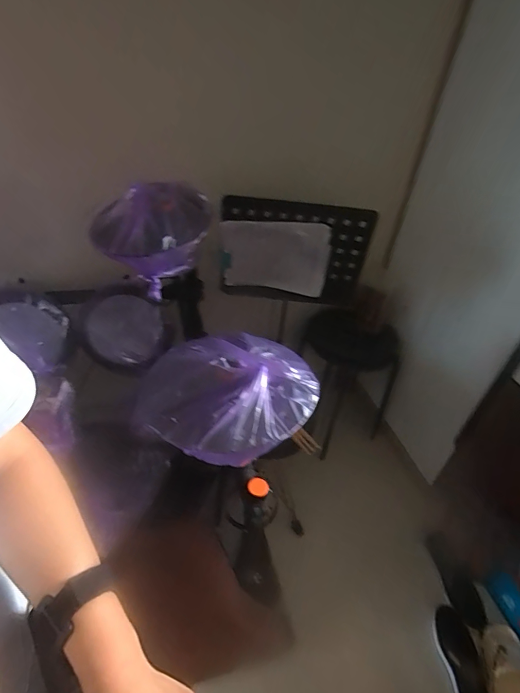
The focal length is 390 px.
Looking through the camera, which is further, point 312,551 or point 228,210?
point 312,551

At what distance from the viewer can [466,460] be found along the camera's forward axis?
128.1 cm

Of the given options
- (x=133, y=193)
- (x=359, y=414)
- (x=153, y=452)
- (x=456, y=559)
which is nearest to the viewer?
(x=133, y=193)

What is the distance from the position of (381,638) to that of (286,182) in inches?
56.22

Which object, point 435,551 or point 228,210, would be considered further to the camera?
point 435,551

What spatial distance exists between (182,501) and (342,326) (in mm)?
676

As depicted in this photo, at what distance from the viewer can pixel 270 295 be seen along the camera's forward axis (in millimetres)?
1175

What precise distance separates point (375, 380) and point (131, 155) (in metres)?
1.225

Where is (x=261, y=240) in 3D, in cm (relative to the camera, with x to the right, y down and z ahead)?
(0.5, -28.7, 103.9)

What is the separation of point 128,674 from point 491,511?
4.190 feet

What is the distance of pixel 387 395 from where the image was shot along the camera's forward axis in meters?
1.490

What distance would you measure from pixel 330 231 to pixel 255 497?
2.295 feet

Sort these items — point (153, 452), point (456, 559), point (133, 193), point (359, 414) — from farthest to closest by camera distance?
point (359, 414) > point (456, 559) > point (153, 452) > point (133, 193)

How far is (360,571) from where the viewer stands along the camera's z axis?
1.371 m

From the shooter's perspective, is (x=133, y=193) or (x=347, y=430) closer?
(x=133, y=193)

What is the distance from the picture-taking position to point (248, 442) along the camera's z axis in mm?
561

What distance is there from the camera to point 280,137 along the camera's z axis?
0.740 metres

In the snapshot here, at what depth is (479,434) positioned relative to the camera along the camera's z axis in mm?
1245

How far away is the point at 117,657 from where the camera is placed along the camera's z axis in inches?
11.40

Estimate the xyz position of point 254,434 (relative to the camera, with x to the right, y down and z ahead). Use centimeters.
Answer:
(-0.8, 13.0, 56.6)

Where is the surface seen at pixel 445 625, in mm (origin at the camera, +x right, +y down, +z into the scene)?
(514, 774, 1069)

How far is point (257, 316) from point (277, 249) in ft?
0.733

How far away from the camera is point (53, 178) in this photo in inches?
23.50
